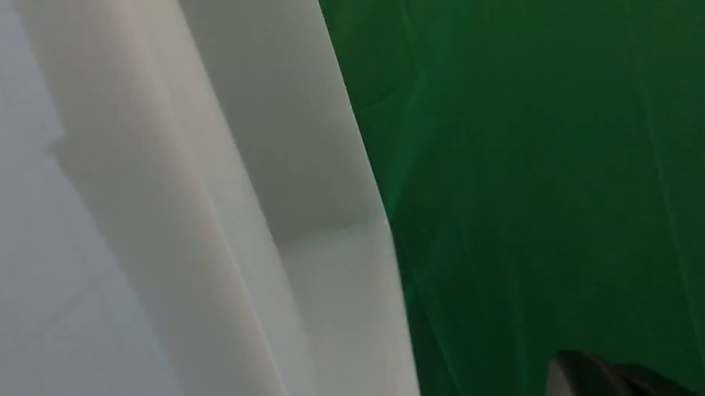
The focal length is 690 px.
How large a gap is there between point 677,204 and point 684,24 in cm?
14.1

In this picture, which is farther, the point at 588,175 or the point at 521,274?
the point at 521,274

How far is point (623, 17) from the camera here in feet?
1.784

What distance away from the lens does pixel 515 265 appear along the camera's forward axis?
670 millimetres

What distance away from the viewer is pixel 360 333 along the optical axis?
1.462 ft

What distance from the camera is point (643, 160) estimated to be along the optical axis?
0.567 metres

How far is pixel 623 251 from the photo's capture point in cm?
60.2

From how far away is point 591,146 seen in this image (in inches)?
23.16

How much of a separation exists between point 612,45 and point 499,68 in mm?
95

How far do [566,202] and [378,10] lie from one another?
0.242 meters

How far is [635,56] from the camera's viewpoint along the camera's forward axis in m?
0.547

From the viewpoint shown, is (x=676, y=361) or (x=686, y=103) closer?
(x=686, y=103)

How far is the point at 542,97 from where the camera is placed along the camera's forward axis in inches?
23.53

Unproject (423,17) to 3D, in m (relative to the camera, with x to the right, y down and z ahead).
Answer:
(0.063, -0.161, 0.620)

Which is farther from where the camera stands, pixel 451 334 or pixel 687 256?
pixel 451 334

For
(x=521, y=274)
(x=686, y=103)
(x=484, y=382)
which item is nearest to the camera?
(x=686, y=103)

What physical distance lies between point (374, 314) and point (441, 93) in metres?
0.260

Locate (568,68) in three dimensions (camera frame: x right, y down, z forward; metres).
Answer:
(0.179, -0.108, 0.577)

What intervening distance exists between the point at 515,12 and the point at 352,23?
14.8 centimetres

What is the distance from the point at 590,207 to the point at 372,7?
0.264 m

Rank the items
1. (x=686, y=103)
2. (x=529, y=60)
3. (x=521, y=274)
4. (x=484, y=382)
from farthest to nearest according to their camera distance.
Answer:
(x=484, y=382) → (x=521, y=274) → (x=529, y=60) → (x=686, y=103)

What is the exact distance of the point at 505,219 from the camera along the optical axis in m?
0.657

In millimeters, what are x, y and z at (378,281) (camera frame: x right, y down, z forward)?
(19, 61, 500)
